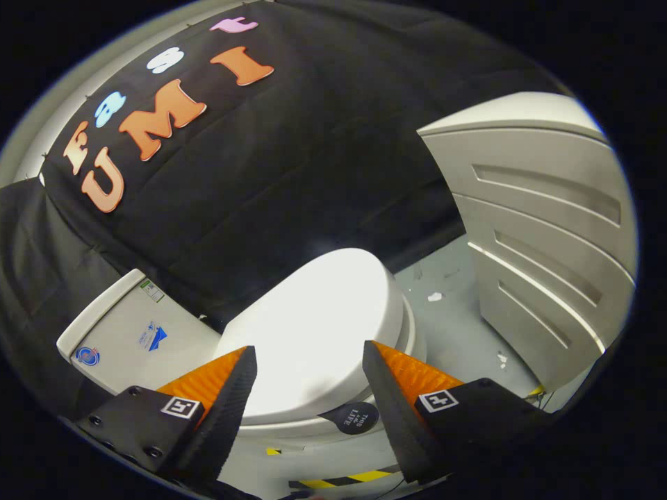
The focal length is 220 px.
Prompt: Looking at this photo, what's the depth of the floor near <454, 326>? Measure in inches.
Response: 26.6 inches

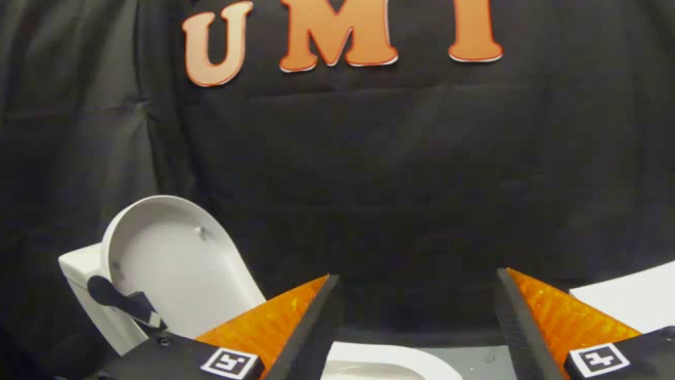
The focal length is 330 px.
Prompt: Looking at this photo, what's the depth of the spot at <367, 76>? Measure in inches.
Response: 41.8 inches

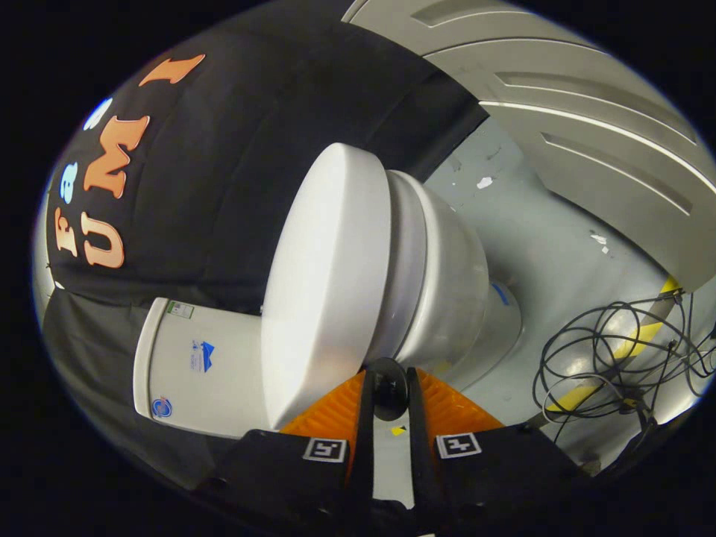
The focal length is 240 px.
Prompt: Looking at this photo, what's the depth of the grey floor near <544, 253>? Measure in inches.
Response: 18.2 inches

